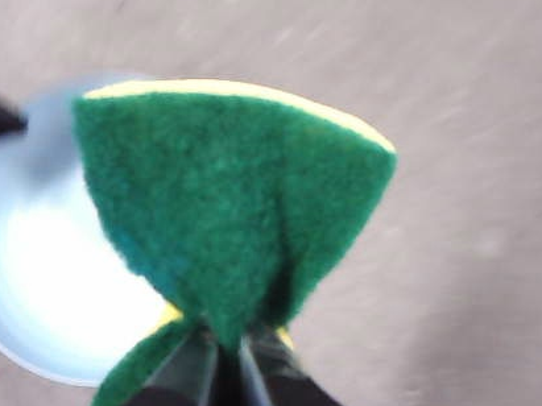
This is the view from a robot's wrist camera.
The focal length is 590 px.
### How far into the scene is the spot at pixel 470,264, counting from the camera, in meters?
0.467

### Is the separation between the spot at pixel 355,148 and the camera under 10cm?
No.

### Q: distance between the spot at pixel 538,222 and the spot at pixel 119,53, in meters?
0.415

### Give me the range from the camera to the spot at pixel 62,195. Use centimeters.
47.0

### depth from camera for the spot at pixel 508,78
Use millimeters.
580

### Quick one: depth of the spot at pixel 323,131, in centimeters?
14.0

